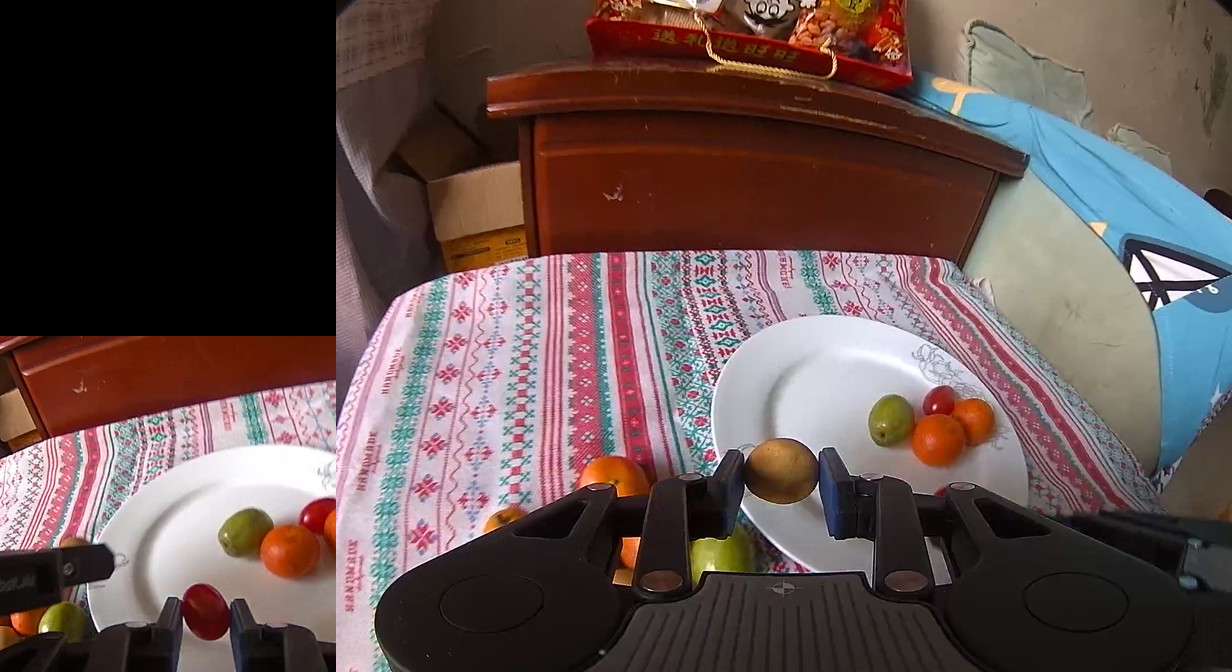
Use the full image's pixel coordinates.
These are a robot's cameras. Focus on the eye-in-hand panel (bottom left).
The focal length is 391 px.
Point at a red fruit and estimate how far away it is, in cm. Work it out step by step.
Location: (206, 612)
Edge pixels: (196, 584), (215, 639)
Apparent span = sqrt((215 - 196)**2 + (639 - 584)**2) = 58 px
Real span ~ 2.2 cm
Distance = focal length * real span / apparent span = 391 * 2.2 / 58 = 14.8 cm
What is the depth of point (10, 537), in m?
0.328
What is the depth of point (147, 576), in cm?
24.7
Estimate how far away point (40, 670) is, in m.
0.071
